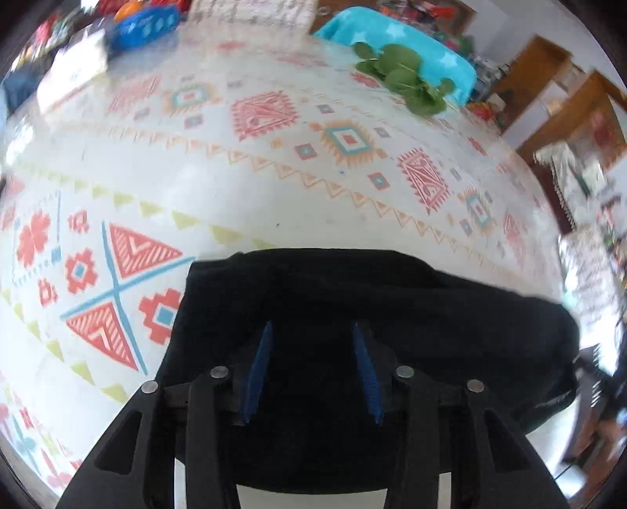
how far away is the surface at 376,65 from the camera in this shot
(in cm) Close to 31.4 cm.
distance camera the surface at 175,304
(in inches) Roughly 4.9 in.
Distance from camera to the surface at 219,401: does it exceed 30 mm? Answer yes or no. Yes
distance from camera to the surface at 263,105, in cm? It's roughly 21.1 cm from the lens.
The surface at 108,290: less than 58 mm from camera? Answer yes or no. No
